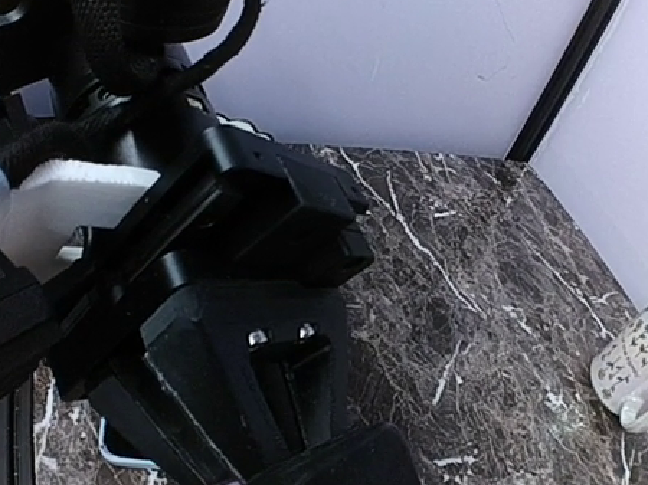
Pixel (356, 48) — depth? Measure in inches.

Around 23.8 inches

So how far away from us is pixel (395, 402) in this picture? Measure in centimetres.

Around 39.2 centimetres

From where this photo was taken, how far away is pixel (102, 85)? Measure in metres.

Around 0.136 metres

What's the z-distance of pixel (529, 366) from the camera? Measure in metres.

Around 0.457 metres

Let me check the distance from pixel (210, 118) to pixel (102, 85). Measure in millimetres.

Around 36 millimetres

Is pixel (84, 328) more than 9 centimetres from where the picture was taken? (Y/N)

Y

